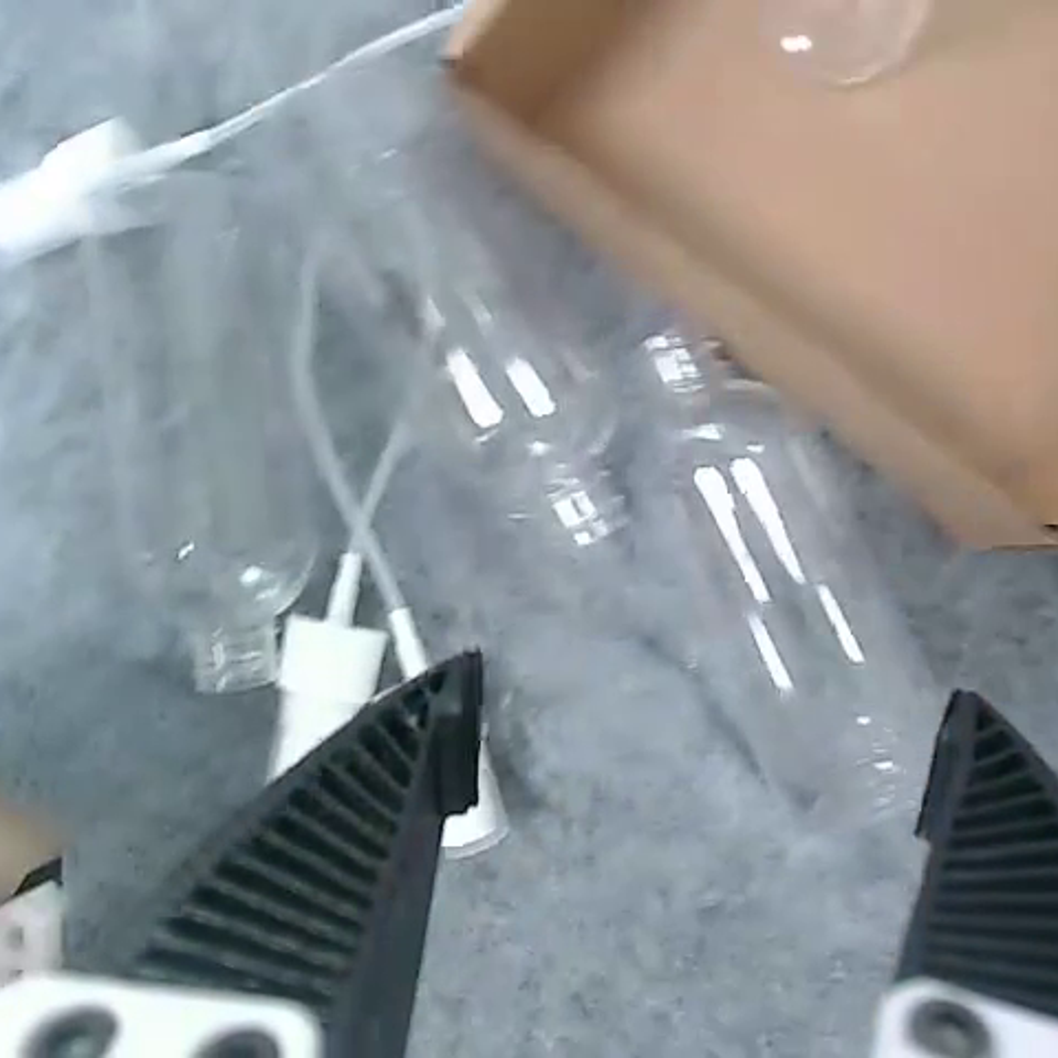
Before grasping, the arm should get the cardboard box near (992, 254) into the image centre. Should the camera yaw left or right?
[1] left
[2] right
2
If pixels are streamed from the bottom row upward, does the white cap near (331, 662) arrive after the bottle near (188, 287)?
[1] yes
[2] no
2
